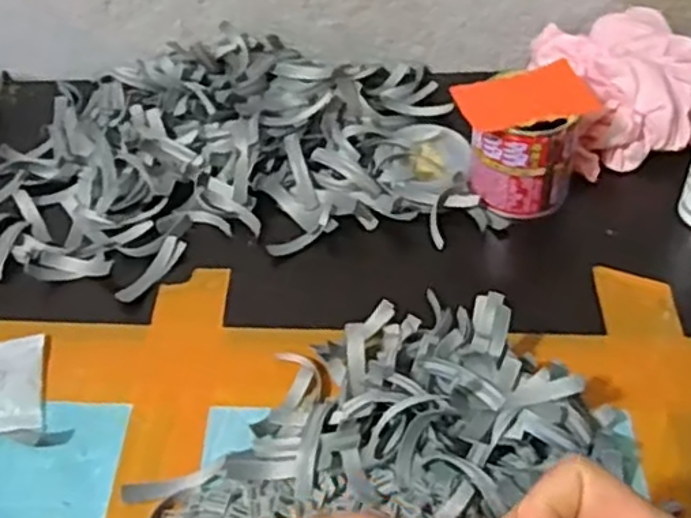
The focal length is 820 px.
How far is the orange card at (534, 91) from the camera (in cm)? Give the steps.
Opposite edges: (462, 115), (588, 84)
Physical span ≈ 7.9 cm
Span in the image = √((588 - 462)² + (115 - 84)²) = 130 px
Depth = focal length · physical span / span in the image = 820 · 7.9 / 130 = 49.8 cm
